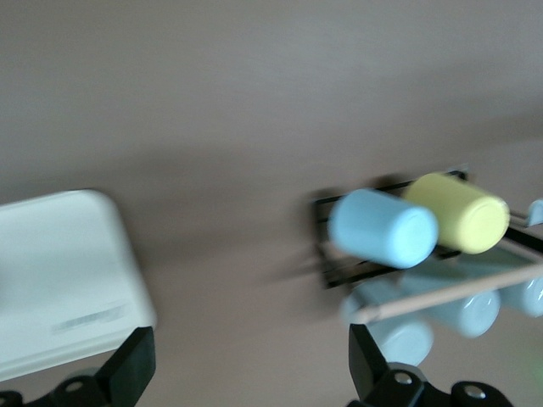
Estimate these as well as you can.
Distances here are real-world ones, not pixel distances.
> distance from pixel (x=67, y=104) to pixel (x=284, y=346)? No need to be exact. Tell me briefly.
About 437 mm, straight-line.
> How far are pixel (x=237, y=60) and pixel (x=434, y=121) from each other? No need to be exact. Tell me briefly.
roughly 278 mm
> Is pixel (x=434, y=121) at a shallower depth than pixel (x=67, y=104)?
No
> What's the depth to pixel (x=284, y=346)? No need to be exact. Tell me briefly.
508 mm or so.
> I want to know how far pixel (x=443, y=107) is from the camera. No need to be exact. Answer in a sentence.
It's roughly 447 mm from the lens.
